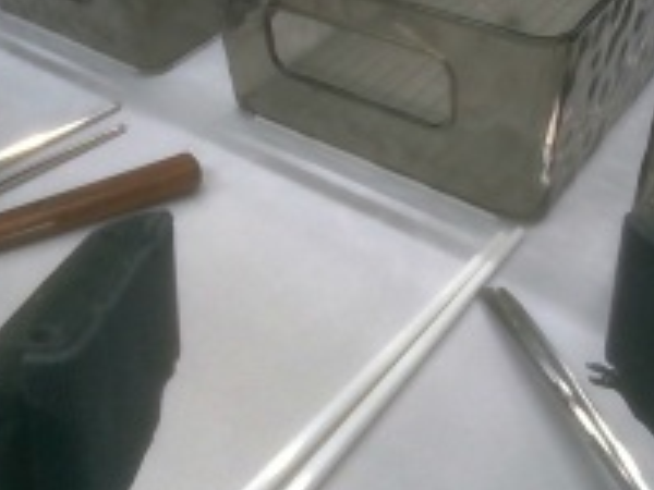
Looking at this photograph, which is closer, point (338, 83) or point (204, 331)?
point (204, 331)

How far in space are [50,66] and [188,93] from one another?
85 millimetres

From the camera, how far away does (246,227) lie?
26.9 cm

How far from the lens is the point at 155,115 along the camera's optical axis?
0.328m

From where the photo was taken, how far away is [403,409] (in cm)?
21.0

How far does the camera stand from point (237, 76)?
30.9cm

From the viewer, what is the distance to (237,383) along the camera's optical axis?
22.0cm

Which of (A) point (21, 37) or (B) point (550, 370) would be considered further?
(A) point (21, 37)

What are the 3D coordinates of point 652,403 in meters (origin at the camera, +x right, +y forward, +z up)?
(0.042, 0.092, -0.020)

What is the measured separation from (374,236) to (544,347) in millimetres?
74

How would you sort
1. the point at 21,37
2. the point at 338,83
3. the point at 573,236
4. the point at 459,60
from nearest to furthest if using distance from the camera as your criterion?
1. the point at 459,60
2. the point at 573,236
3. the point at 338,83
4. the point at 21,37

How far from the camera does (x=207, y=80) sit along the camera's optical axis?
0.347 m

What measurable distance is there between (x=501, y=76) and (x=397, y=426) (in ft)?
0.362

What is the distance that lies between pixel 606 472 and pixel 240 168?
0.177m

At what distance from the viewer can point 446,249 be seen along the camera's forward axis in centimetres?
25.3

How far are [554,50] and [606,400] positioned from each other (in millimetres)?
103

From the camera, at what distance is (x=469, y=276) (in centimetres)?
24.3

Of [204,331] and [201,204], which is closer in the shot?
[204,331]

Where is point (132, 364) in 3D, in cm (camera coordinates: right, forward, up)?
(-2.2, 7.9, -1.3)

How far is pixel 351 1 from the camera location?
0.776 feet

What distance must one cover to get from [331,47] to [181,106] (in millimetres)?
76

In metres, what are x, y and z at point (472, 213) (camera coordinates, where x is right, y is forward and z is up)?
(0.054, 0.264, 0.012)

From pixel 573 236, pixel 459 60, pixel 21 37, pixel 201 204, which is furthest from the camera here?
pixel 21 37
